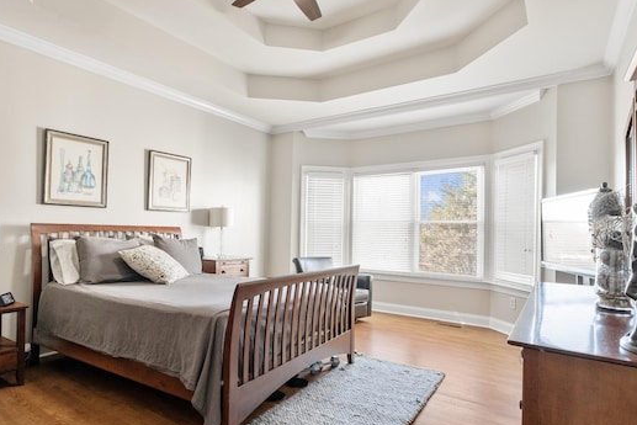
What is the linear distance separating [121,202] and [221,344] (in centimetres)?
249

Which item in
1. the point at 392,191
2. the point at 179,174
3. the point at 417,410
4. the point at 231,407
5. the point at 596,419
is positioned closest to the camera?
the point at 596,419

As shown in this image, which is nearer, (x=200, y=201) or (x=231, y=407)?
(x=231, y=407)

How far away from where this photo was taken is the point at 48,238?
3105 millimetres

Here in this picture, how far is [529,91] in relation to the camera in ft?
13.8

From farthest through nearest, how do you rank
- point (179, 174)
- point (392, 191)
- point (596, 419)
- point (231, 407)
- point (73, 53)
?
point (392, 191), point (179, 174), point (73, 53), point (231, 407), point (596, 419)

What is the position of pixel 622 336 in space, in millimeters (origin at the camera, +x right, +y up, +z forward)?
(896, -371, 1165)

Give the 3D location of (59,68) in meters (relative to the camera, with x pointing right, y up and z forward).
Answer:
(-2.33, 1.29, 3.28)

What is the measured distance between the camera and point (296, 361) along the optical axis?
8.26 ft

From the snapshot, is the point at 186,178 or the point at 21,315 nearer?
the point at 21,315

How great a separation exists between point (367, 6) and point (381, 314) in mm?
3788

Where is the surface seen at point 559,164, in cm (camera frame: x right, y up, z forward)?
(237, 46, 392)

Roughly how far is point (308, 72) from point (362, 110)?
3.11 ft

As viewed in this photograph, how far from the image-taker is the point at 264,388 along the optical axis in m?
2.19

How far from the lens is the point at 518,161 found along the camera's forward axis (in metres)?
4.56

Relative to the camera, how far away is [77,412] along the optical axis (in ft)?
7.42

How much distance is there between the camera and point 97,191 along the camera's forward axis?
355 centimetres

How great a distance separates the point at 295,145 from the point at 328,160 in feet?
1.85

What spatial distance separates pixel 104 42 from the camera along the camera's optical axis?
3.16m

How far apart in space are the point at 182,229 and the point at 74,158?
56.1 inches

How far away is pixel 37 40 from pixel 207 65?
149 centimetres

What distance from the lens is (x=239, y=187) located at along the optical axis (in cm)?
527

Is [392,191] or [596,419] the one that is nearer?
[596,419]
